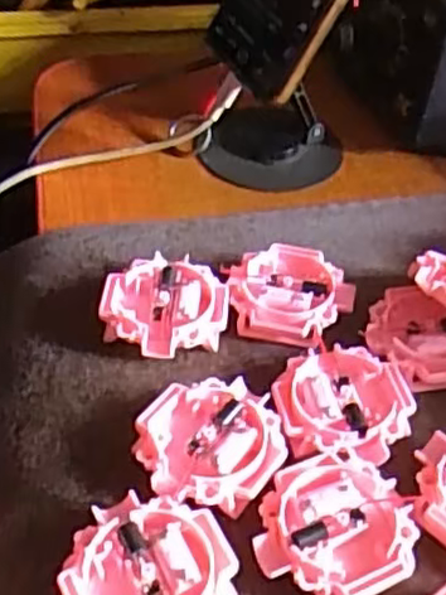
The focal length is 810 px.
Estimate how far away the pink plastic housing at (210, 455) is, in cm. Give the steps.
Opposite edges: (131, 450), (289, 451)
Real size ≈ 5.8 cm
Size in the image = √((289 - 131)² + (451 - 450)²) = 158 px
Depth = focal length × real size / size in the image = 810 × 5.8 / 158 = 29.7 cm
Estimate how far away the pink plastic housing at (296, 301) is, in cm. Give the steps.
Opposite edges: (228, 293), (355, 294)
Real size ≈ 5.7 cm
Size in the image = √((355 - 228)² + (294 - 293)²) = 127 px
Depth = focal length × real size / size in the image = 810 × 5.7 / 127 = 36.4 cm
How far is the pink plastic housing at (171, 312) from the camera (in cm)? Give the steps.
Opposite edges: (98, 305), (229, 305)
Real size ≈ 5.6 cm
Size in the image = 229 - 98 = 131 px
Depth = focal length × real size / size in the image = 810 × 5.6 / 131 = 34.6 cm
